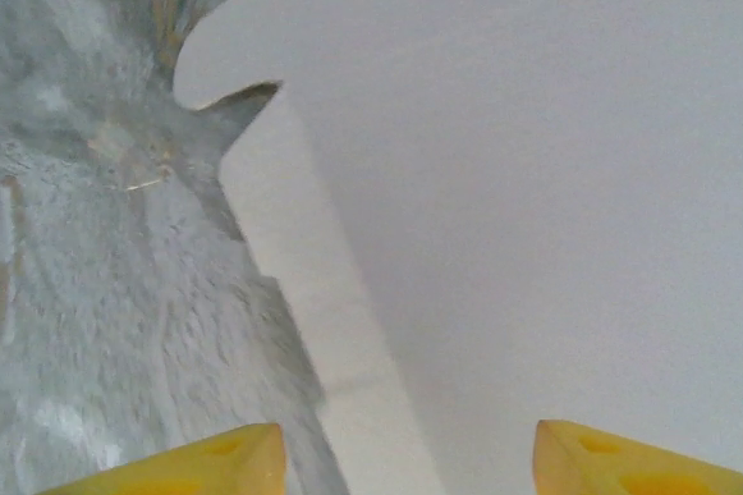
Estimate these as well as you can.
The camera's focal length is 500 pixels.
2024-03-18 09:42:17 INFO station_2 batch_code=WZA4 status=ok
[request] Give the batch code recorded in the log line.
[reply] WZA4
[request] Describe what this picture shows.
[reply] A large, plain whitish object with a notch in its edge lies on a mottled grey surface, with two yellow gripper fingertips at the bottom of the view.
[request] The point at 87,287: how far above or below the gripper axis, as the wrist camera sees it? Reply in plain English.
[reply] You need 0.009m up.
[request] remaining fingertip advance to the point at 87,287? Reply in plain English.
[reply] The point at 87,287: 0.046m.
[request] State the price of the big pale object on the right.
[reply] Can't tell from a photo
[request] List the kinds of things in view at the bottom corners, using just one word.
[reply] Fingers
